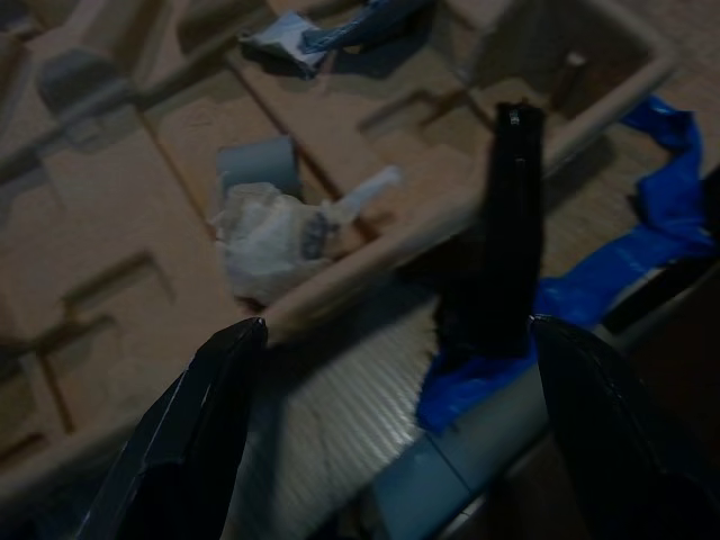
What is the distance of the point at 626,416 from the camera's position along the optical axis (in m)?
0.071

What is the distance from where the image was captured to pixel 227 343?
97 millimetres

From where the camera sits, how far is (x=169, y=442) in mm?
67

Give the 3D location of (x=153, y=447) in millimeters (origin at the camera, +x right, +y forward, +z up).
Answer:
(-30, 66, -27)

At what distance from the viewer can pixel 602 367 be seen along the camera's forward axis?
7.9 cm

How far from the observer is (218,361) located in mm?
94

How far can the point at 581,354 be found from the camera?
0.276 feet

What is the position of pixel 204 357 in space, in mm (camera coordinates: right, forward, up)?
(-31, 88, -18)

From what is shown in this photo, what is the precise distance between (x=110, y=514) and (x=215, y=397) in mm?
25

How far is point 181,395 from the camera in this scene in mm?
76

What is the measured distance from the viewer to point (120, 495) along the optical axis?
0.198 feet
